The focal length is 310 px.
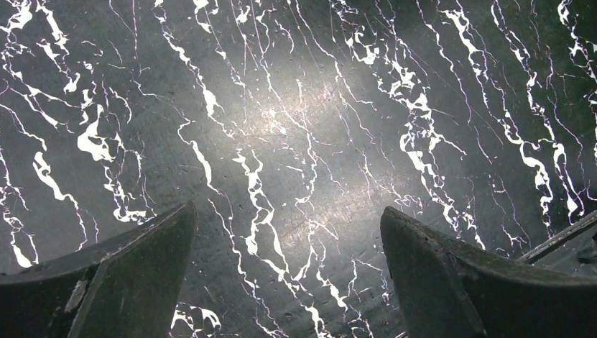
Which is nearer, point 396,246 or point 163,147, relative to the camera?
point 396,246

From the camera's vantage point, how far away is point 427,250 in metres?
0.102

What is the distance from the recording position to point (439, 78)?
15.17 inches

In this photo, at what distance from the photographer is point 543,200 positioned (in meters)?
0.414

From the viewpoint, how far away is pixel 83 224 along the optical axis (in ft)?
1.008

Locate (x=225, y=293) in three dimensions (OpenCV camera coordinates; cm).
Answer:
(-8.0, 13.5, 33.5)

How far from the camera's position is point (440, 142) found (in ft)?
1.264

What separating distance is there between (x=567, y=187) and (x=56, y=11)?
64.4 centimetres

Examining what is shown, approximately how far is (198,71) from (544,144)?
0.448m

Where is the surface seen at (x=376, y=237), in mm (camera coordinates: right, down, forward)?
(92, 81, 369)

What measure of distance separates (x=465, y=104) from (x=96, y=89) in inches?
16.71

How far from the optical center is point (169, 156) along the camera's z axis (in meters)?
0.324

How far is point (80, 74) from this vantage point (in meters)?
0.307

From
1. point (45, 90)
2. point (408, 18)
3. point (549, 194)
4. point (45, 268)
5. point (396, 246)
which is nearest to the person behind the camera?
point (45, 268)

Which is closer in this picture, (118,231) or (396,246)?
(396,246)

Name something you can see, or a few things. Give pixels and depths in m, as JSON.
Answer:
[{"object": "bare black marble table", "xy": [294, 139], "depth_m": 0.350}]

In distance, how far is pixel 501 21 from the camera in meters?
0.402

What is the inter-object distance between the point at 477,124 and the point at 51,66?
0.485m
